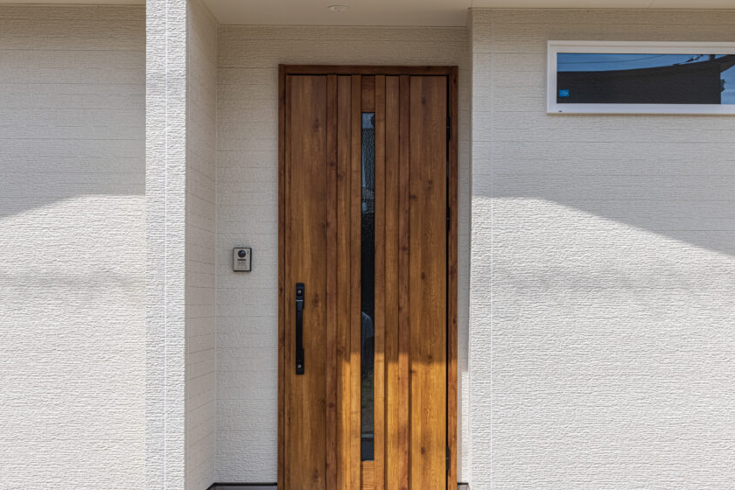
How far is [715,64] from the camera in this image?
4.22m

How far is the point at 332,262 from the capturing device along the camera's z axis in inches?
175

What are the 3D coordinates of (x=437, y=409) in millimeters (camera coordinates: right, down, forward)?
(391, 910, 4434)

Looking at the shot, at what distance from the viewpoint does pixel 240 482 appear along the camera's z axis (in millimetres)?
4438

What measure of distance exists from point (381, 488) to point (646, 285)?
1798 millimetres

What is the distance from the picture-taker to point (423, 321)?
444 cm

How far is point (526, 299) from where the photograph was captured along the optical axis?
4.12 meters

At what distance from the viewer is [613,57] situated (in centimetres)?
421

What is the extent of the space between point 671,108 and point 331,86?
5.99ft

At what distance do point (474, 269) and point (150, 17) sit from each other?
2.04 metres

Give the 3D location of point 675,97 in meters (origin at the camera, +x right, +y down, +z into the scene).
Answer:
(1.62, -0.77, 4.20)

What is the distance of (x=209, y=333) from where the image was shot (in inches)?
170

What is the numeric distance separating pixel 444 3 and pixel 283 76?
1.00 metres

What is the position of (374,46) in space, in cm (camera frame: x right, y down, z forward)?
(4, -111, 450)

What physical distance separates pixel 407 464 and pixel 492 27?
2.39 m

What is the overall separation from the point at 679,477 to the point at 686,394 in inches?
16.7

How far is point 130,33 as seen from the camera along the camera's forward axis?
4.28 meters

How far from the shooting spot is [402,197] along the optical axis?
176 inches
